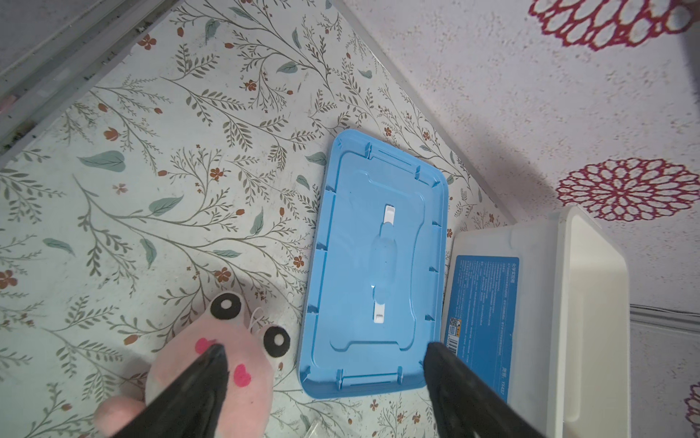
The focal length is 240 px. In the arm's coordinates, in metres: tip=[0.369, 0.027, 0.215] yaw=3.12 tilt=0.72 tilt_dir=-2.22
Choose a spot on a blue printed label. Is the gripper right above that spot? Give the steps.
Blue printed label: at (485, 280)
Where the gripper would land: (241, 283)
Error right in the image ~ 0.348 m
Error up in the image ~ -0.013 m
Image right, in the arm's axes = (cos(yaw), sin(yaw)) = (cos(3.12), sin(3.12)) = (-1.000, 0.022)
Image up, in the arm's axes = (-sin(yaw), cos(yaw)) = (-0.022, -1.000)
Move = error right * image right + error up * image up = 0.348 * (-1.000, 0.022) + (-0.013) * (-0.022, -1.000) = (-0.348, 0.021) m
Goal = tip + move = (0.369, 0.027) + (-0.348, 0.021) = (0.021, 0.048) m
Distance to move = sqrt((-0.348)**2 + 0.021**2) = 0.349 m
Lined up (within 0.02 m)? 0.349 >= 0.02, so no
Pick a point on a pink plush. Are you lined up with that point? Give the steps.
Pink plush: at (222, 326)
Where the gripper would land: (241, 283)
Error right in the image ~ -0.022 m
Error up in the image ~ -0.028 m
Image right, in the arm's axes = (cos(yaw), sin(yaw)) = (cos(3.12), sin(3.12)) = (-1.000, 0.022)
Image up, in the arm's axes = (-sin(yaw), cos(yaw)) = (-0.022, -1.000)
Move = error right * image right + error up * image up = -0.022 * (-1.000, 0.022) + (-0.028) * (-0.022, -1.000) = (0.023, 0.028) m
Goal = tip + move = (0.369, 0.027) + (0.023, 0.028) = (0.392, 0.055) m
Distance to move = sqrt(0.023**2 + 0.028**2) = 0.036 m
Lined up (within 0.02 m)? 0.036 >= 0.02, so no
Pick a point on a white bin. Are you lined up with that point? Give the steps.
White bin: at (565, 321)
Where the gripper would land: (241, 283)
Error right in the image ~ 0.328 m
Error up in the image ~ -0.044 m
Image right, in the arm's axes = (cos(yaw), sin(yaw)) = (cos(3.12), sin(3.12)) = (-1.000, 0.022)
Image up, in the arm's axes = (-sin(yaw), cos(yaw)) = (-0.022, -1.000)
Move = error right * image right + error up * image up = 0.328 * (-1.000, 0.022) + (-0.044) * (-0.022, -1.000) = (-0.327, 0.051) m
Goal = tip + move = (0.369, 0.027) + (-0.327, 0.051) = (0.042, 0.078) m
Distance to move = sqrt((-0.327)**2 + 0.051**2) = 0.331 m
Lined up (within 0.02 m)? 0.331 >= 0.02, so no
